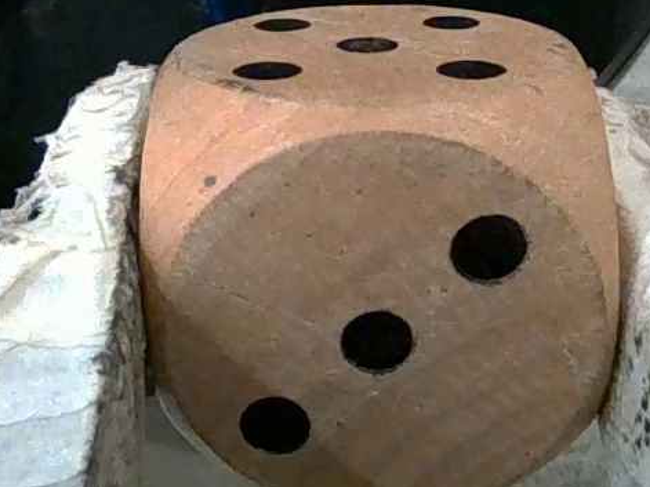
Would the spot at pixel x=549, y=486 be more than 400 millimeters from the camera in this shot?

Yes

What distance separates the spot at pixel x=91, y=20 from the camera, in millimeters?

467 millimeters

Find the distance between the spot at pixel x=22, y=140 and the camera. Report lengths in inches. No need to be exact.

16 inches

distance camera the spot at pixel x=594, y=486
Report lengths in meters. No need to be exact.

0.73 meters

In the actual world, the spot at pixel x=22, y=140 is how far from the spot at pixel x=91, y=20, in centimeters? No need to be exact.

9 centimeters

